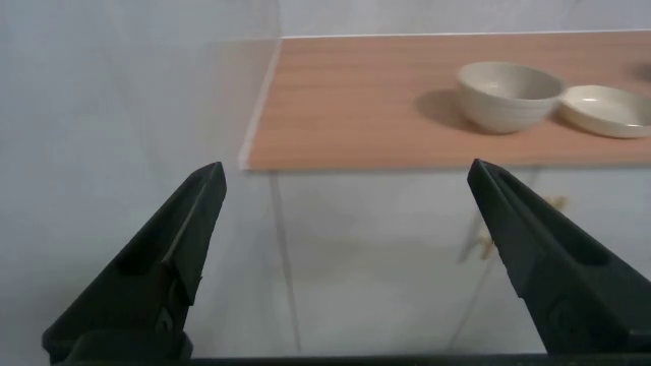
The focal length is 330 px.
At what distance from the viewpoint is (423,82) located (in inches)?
25.91

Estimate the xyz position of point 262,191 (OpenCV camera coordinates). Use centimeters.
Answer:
(-8.9, 0.8, 48.5)

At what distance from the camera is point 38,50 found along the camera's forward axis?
143mm

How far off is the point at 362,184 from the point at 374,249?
6.15 inches

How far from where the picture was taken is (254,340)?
1.764 ft

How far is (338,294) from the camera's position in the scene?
0.679 metres

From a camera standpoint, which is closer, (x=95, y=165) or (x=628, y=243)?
(x=95, y=165)

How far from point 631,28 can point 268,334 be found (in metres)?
1.226

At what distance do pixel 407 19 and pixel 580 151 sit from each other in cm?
59.6

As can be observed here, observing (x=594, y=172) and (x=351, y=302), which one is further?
(x=351, y=302)

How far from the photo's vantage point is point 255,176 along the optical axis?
1.533ft

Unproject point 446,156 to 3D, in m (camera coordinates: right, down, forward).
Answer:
(0.162, -0.040, 0.437)

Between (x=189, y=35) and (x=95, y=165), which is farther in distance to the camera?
(x=189, y=35)

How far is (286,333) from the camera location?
80.0 centimetres

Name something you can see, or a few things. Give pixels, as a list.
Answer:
- bowl (509, 94)

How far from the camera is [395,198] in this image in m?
0.501

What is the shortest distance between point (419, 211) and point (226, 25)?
376 mm

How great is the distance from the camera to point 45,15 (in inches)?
5.75
